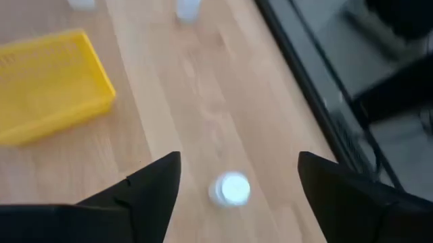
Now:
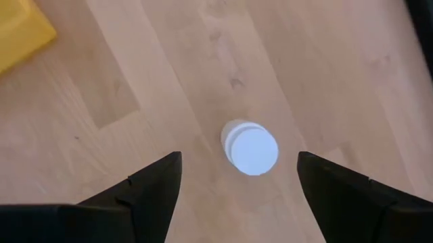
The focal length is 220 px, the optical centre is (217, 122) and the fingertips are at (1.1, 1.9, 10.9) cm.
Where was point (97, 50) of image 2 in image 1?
[132, 123]
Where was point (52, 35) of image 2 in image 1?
[110, 97]
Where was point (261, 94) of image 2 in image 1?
[236, 163]
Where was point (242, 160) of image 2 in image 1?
[229, 192]
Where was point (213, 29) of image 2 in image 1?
[208, 119]
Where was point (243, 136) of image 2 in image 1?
[229, 179]
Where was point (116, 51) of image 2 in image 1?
[145, 125]
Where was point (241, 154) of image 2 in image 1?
[230, 187]
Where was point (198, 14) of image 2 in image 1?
[199, 110]
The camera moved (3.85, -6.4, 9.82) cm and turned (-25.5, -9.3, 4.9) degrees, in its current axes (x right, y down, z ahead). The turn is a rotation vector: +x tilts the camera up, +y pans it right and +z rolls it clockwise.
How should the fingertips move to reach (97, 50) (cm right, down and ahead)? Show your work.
In image 1: (132, 123)
Lens distortion: small
Without the rotation = (132, 123) rotated by (25.5, 9.3, -4.9) degrees = (162, 27)
Parallax in x = 162 - 97 = 65 px
Pixels from centre = 162 - 217 = -55 px
Depth = (focal length × move right - pixels from centre × move ahead) / parallax = (220 × 3.85 - (-55) × 9.82) / 65 = (847 - (-540.1)) / 65 = 1387.1 / 65 = 21.3 cm
Right of the camera ≈ -11.7 cm
Down from the camera ≈ -7.1 cm
Offset = (right, down, depth) - fingertips = (-11.7, -7.1, 21.3) - (1.1, 1.9, 10.9) = (-12.8, -9.0, 10.4) cm
Between the fingers? no
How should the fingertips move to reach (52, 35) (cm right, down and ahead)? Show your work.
In image 1: (110, 97)
Lens distortion: small
Without the rotation = (110, 97) rotated by (25.5, 9.3, -4.9) degrees = (133, 0)
Parallax in x = 133 - 52 = 81 px
Pixels from centre = 133 - 217 = -84 px
Depth = (focal length × move right - pixels from centre × move ahead) / parallax = (220 × 3.85 - (-84) × 9.82) / 81 = (847 - (-824.88)) / 81 = 1671.88 / 81 = 20.6 cm
Right of the camera ≈ -15.7 cm
Down from the camera ≈ -8.3 cm
Offset = (right, down, depth) - fingertips = (-15.7, -8.3, 20.6) - (1.1, 1.9, 10.9) = (-16.8, -10.2, 9.7) cm
Between the fingers? no
